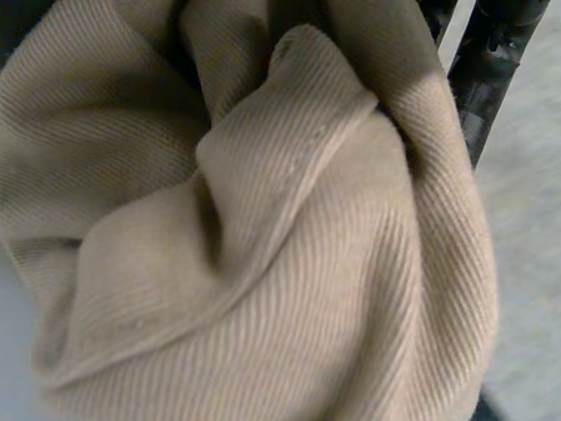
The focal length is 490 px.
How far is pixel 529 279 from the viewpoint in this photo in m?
0.499

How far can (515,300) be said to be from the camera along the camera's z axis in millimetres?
506

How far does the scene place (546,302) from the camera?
497mm

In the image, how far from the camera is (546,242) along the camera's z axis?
488mm

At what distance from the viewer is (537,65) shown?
465 mm

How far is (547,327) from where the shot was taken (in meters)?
0.500

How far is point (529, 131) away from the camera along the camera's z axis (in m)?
0.477

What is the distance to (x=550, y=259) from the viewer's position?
489mm
